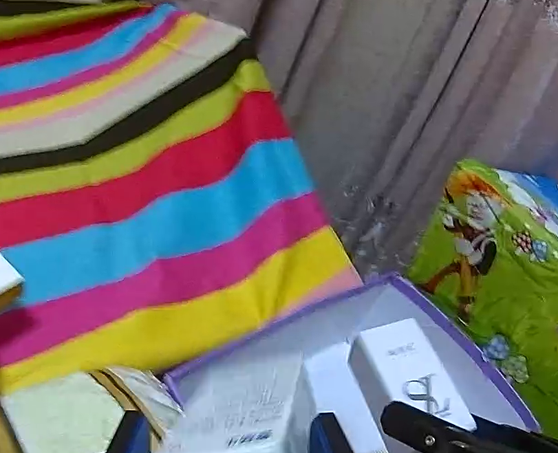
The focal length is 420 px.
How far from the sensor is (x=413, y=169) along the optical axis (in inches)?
40.85

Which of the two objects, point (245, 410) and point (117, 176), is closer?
point (245, 410)

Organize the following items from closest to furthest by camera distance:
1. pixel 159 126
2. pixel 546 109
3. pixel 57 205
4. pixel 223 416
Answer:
pixel 223 416, pixel 57 205, pixel 159 126, pixel 546 109

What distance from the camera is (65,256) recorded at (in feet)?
0.952

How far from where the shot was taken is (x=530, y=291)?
1.839 ft

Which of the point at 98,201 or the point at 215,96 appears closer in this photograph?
the point at 98,201

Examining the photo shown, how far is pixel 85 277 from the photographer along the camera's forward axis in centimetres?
28.2

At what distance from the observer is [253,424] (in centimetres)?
9.8

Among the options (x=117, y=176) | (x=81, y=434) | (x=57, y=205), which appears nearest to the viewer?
(x=81, y=434)

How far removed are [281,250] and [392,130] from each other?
31.06 inches

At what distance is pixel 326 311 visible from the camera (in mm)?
374

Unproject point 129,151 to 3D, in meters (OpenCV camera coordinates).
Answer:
(-0.153, -0.083, 0.422)

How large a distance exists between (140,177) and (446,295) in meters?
0.528

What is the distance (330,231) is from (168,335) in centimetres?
21.8

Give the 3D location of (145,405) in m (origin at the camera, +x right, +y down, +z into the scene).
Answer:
(-0.064, 0.085, 0.183)

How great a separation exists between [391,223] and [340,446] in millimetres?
1070

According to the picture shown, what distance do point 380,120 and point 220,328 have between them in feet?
2.934

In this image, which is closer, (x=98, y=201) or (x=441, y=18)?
(x=98, y=201)

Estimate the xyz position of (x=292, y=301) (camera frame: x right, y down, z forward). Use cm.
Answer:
(1.1, 6.1, 34.2)

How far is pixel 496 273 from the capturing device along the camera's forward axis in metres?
0.605

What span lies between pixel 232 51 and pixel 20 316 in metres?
0.386

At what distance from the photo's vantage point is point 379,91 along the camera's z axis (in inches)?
39.09

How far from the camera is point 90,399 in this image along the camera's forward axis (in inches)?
6.60
